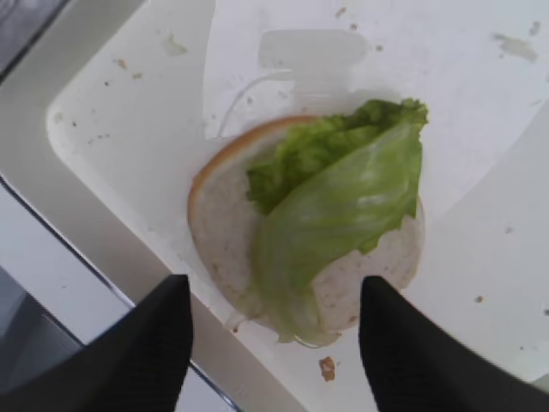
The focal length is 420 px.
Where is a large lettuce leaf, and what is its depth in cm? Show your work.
Location: (313, 146)
Opposite edges: (249, 188), (397, 103)
Apparent size = sqrt((397 - 249)^2 + (188 - 103)^2) = 171 px
Actual size: about 6.2 cm
Distance from the camera = focal length * actual size / apparent size = 420 * 6.2 / 171 = 15.2 cm
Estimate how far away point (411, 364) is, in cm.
7.5
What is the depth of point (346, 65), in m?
0.16
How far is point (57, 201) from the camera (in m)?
0.17
